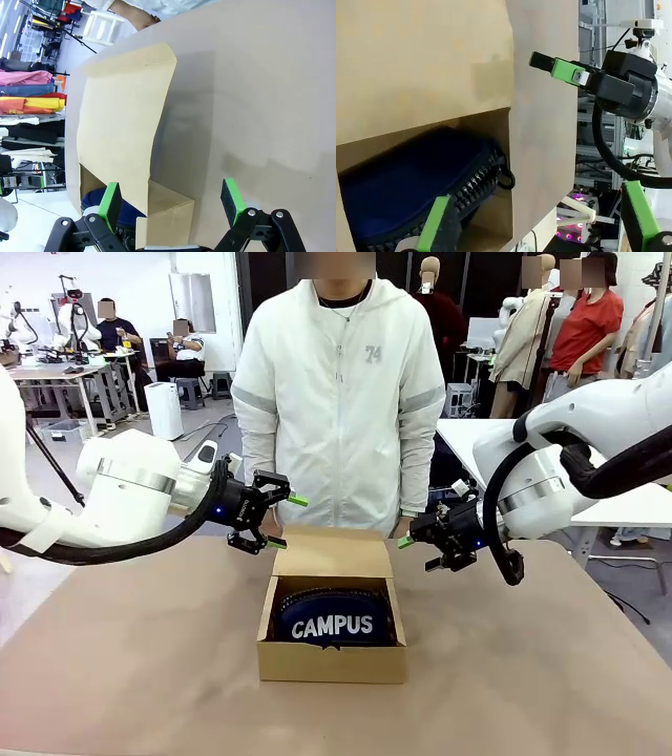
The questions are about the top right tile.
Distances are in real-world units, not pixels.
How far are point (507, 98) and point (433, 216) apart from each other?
0.238 m

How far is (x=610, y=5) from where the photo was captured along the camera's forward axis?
3.467 metres

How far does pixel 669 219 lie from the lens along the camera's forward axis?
2.160 metres

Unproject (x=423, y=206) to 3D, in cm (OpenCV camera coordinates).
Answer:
(-6.6, 6.5, 23.6)

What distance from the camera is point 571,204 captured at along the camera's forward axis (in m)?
1.279

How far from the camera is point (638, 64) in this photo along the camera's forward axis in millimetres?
389

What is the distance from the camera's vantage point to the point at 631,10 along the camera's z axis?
3.306 metres

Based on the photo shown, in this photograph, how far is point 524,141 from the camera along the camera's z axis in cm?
57.0

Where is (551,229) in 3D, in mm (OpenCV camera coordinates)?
(196, 441, 1232)

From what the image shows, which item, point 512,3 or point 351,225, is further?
point 512,3

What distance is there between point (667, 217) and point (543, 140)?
2.124 meters

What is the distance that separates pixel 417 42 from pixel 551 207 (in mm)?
580

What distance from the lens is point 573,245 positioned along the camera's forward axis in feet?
7.918

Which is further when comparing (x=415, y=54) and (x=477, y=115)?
(x=477, y=115)

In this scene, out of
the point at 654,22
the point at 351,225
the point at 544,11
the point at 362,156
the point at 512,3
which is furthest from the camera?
the point at 544,11

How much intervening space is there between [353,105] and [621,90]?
291 mm

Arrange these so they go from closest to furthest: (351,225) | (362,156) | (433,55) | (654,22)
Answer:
1. (351,225)
2. (433,55)
3. (362,156)
4. (654,22)

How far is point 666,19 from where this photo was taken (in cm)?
326.5

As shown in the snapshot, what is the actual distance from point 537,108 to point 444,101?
1.176 feet

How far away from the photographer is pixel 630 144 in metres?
2.213

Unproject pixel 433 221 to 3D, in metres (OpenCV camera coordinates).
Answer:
(-0.030, 0.040, 0.121)

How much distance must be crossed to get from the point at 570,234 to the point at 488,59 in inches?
100.08

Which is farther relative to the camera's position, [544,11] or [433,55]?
[544,11]
